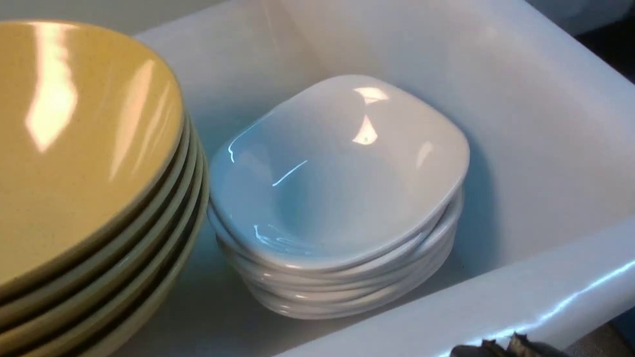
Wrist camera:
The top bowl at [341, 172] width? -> 12.6 cm
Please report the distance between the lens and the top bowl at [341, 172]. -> 33.1 cm
